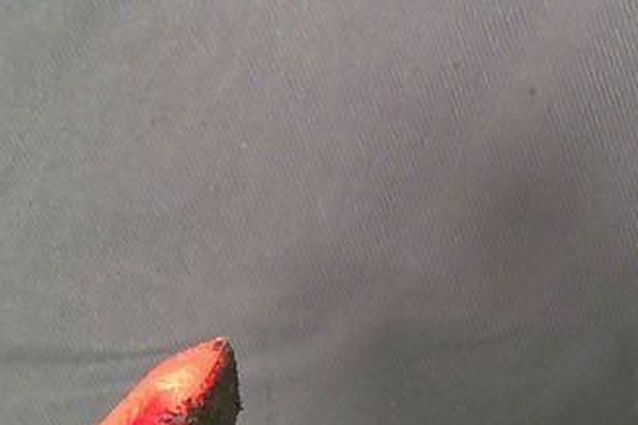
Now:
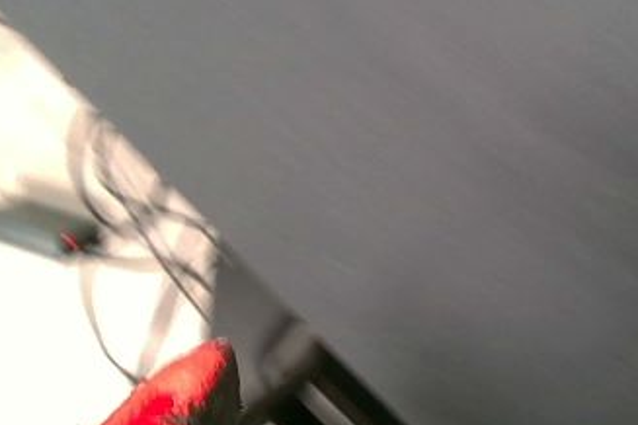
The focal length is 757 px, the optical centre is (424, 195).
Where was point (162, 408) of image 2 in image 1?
on the gripper
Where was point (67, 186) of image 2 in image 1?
out of view
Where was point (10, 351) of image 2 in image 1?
out of view
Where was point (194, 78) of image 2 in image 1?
out of view
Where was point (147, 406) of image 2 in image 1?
on the gripper
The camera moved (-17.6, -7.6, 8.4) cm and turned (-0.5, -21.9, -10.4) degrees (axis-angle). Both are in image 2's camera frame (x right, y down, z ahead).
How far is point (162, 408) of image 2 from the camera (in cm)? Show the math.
Match in image 1: it moves with the camera, so can't triangulate
Estimated depth ≈ 7.8 cm
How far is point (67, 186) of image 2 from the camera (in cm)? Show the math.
Match in image 1: out of view, so can't triangulate
Estimated depth ≈ 125.3 cm
